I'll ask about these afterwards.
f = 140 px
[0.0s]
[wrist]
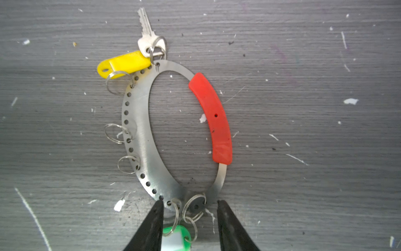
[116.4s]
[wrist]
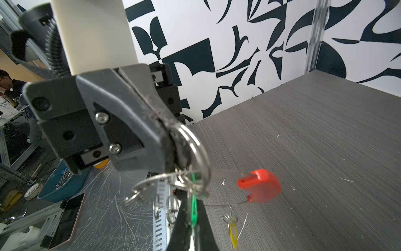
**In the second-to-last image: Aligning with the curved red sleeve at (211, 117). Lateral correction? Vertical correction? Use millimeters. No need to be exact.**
right 20; up 38

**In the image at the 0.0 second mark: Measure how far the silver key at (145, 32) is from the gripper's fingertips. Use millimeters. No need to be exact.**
150

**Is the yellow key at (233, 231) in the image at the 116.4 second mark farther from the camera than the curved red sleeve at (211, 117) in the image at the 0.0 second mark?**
Yep.

